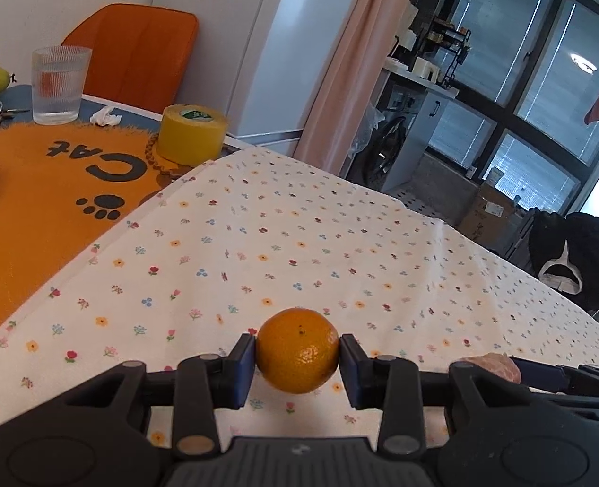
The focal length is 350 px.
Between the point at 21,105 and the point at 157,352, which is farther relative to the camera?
the point at 21,105

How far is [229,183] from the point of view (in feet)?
1.092

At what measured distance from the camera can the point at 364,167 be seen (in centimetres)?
174.0

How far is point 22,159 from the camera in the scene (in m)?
0.285

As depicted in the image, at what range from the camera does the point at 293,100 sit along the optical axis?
1.005 meters

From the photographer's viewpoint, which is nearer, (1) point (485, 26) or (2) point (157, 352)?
(2) point (157, 352)

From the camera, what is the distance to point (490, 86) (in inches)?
89.17

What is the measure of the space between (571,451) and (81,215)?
1.064ft

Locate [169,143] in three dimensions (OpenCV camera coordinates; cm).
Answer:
(-14.5, -11.4, 36.6)

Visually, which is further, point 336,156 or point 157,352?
point 336,156

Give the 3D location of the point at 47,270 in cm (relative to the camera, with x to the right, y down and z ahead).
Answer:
(-17.5, 1.7, 20.0)

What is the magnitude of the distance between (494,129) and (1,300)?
2.921 meters

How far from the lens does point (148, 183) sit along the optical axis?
327 millimetres

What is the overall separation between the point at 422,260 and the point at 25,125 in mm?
524

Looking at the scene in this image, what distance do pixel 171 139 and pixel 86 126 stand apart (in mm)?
144

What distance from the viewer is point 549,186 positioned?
2221mm

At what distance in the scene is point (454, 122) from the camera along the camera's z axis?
8.270ft

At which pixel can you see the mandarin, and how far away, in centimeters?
[298, 357], 13.1 centimeters
